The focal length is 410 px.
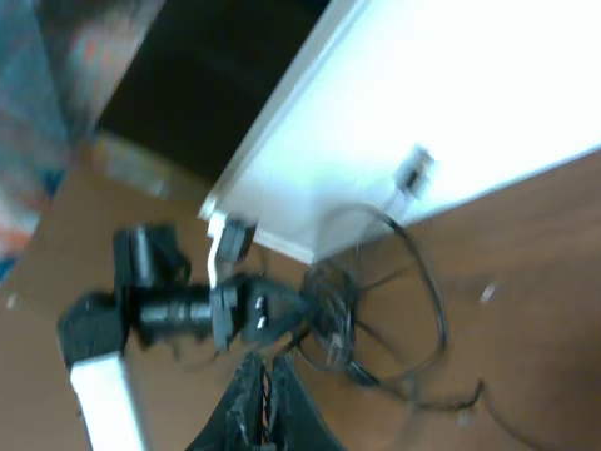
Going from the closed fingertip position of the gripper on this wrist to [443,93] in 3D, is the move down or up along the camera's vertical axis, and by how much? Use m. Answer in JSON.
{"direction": "up", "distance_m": 0.209}

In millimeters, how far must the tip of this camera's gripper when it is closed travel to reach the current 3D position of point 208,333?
351

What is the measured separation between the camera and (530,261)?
22.83 inches

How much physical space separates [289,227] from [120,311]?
28.30 inches

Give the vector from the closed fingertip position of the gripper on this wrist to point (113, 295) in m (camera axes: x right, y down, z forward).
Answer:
(-0.197, 0.041, 0.334)

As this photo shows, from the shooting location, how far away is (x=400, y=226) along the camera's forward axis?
0.918 m

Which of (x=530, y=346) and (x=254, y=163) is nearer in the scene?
(x=530, y=346)

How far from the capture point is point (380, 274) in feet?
2.985

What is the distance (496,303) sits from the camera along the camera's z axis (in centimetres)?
59.7

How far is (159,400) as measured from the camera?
3.390 feet

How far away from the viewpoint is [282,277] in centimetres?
125.4

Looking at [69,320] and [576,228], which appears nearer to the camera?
[69,320]

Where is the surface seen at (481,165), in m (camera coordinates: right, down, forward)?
(0.284, -0.094, 0.662)

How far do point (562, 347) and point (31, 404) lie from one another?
100.0 centimetres

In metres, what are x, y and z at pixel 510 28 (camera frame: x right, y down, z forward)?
(0.221, -0.209, 0.444)

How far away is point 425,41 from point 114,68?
2.158 metres

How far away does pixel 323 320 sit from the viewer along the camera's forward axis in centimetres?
43.2

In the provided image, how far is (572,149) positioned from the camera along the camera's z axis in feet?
1.906

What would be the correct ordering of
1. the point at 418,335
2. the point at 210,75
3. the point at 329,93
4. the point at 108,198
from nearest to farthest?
the point at 329,93 < the point at 418,335 < the point at 108,198 < the point at 210,75

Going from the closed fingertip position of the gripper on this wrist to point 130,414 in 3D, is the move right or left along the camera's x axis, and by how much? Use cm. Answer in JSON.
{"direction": "left", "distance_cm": 17.1}

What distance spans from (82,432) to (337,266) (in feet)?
2.408

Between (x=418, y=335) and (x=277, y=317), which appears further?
(x=418, y=335)

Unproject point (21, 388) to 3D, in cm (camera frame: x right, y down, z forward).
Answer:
(-61.9, 36.3, 85.3)

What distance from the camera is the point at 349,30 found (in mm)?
494

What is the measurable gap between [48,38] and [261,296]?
2.144 meters

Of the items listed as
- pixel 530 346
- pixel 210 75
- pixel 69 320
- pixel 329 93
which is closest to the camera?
pixel 69 320

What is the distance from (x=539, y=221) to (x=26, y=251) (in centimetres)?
107.6
